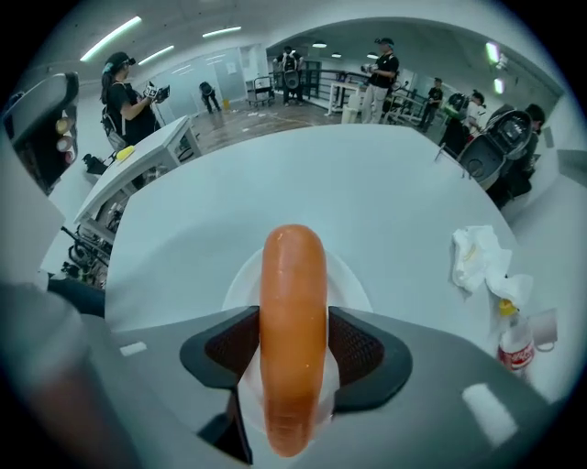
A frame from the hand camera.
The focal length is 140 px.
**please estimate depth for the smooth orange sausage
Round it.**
3 inches

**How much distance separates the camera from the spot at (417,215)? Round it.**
6 inches

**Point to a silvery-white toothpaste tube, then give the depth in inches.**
Not found

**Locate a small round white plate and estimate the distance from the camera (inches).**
(243,280), 5 inches

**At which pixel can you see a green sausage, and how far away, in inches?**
Green sausage not found

